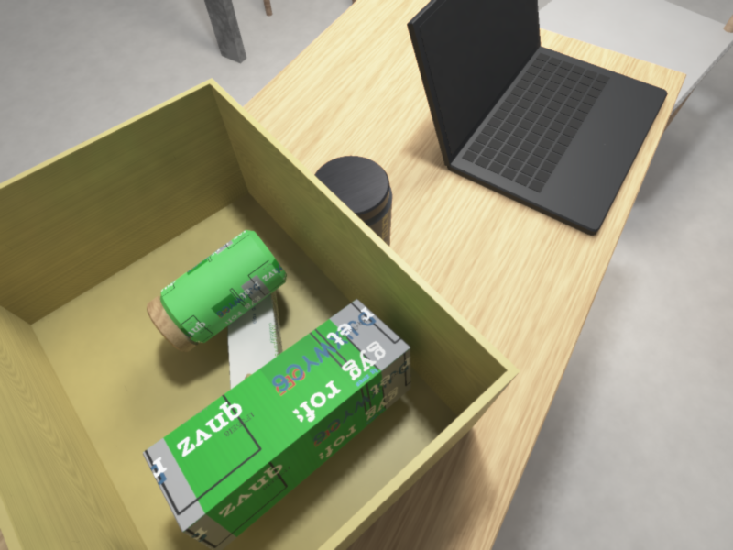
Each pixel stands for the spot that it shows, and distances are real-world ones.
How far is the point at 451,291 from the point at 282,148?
247 millimetres

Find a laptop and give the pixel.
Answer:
(529,109)

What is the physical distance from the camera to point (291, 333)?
50.8cm

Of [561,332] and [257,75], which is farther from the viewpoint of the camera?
[257,75]

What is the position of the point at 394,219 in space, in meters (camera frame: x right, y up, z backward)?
(0.035, 0.070, -0.586)

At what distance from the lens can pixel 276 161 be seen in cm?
44.2

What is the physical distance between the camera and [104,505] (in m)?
0.390

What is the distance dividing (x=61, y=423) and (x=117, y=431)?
5.2cm

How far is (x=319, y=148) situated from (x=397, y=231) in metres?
0.176

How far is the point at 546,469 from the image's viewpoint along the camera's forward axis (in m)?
1.101

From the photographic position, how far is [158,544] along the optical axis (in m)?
0.409

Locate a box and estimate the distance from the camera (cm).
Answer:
(278,425), 35.0 cm

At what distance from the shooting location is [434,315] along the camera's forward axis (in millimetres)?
356

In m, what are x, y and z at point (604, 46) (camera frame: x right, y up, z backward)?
(0.595, 0.572, -1.163)

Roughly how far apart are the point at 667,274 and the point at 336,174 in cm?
127.7

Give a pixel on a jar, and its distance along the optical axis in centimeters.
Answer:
(216,291), 43.2 centimeters

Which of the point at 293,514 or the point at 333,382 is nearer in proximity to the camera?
the point at 333,382

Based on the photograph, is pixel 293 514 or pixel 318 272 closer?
pixel 293 514

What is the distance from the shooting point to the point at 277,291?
1.753ft

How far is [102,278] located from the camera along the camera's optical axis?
21.27 inches
